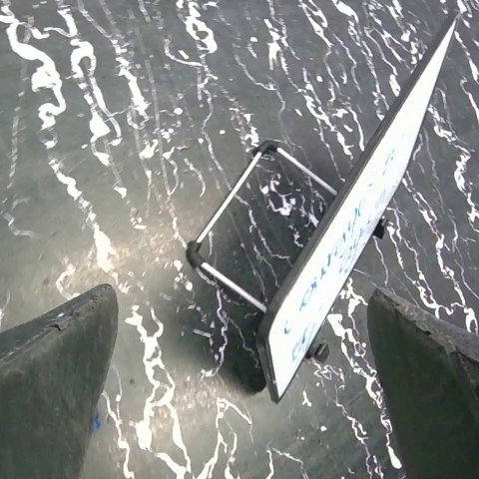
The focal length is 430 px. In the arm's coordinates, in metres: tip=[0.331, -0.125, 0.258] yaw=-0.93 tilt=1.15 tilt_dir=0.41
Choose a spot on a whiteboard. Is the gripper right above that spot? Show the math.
Whiteboard: at (344, 214)
Where the gripper would land: (116, 320)
Gap right in the image ≈ 0.103 m
Gap up in the image ≈ 0.059 m
Image right, in the arm's axes = (cos(yaw), sin(yaw)) = (cos(-0.93), sin(-0.93)) = (0.598, -0.802)
Image up, in the arm's axes = (-sin(yaw), cos(yaw)) = (0.802, 0.598)
Move = gap right × image right + gap up × image up = 0.103 × (0.598, -0.802) + 0.059 × (0.802, 0.598) = (0.109, -0.047) m
Goal = tip + move = (0.331, -0.125) + (0.109, -0.047) = (0.440, -0.172) m
Length of the move = √(0.109² + (-0.047)²) = 0.119 m
Lined up (within 0.02 m)? 0.119 ≥ 0.02, so no
